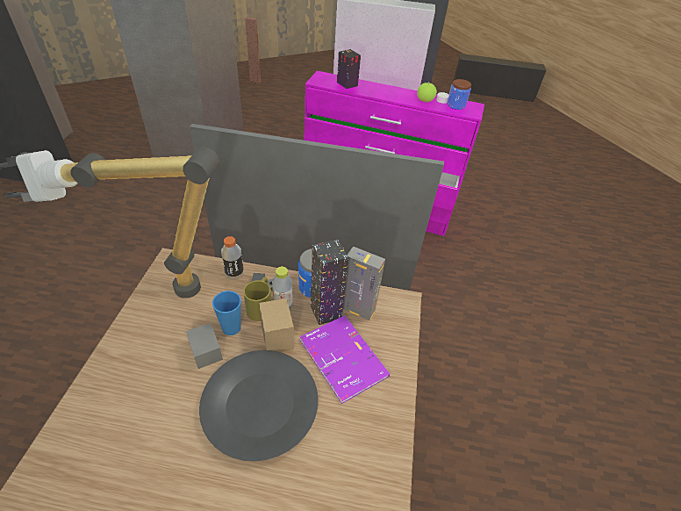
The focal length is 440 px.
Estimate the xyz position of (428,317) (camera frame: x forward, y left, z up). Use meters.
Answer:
(1.954, -0.393, -0.276)

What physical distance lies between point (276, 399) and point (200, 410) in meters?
0.17

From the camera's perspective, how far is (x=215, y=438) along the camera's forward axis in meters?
0.92

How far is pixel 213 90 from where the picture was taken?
92.09 inches

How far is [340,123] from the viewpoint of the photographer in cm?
221.6

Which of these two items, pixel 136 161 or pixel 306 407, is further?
pixel 306 407

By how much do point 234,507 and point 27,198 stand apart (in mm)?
859

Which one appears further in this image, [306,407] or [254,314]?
[254,314]

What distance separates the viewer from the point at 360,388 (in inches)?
40.20

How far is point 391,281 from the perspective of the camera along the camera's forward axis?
5.650ft

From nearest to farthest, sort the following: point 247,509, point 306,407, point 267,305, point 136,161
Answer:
point 247,509
point 136,161
point 306,407
point 267,305

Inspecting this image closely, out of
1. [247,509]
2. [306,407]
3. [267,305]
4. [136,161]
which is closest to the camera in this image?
[247,509]

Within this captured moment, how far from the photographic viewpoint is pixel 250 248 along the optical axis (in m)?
1.73

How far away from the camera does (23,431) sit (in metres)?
1.50

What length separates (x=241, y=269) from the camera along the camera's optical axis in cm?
123.7

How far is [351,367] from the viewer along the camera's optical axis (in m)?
1.06

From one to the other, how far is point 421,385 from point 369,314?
0.70 meters

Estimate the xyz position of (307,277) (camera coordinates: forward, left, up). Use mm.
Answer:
(1155, 86, -57)

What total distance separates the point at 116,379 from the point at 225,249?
0.40 meters

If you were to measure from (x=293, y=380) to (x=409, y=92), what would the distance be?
1.49 m

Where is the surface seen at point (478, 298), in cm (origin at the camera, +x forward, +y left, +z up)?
(205.4, -64.7, -20.0)

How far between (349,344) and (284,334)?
0.17 m
